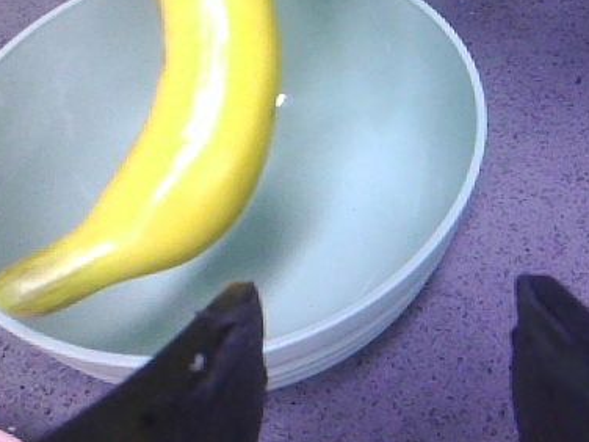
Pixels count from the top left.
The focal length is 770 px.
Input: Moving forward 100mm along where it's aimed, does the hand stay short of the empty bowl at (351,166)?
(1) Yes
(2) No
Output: (1) Yes
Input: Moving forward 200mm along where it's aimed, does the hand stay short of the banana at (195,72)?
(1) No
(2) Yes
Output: (1) No
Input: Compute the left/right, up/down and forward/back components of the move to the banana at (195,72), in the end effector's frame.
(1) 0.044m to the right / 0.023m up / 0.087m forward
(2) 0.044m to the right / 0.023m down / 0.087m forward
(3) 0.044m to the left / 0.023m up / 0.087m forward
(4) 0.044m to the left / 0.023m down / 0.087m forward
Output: (3) 0.044m to the left / 0.023m up / 0.087m forward
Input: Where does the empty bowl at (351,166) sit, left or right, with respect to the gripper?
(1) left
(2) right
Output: (1) left
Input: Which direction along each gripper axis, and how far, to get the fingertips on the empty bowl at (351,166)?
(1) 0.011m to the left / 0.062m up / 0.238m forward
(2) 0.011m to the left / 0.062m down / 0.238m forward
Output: (2) 0.011m to the left / 0.062m down / 0.238m forward
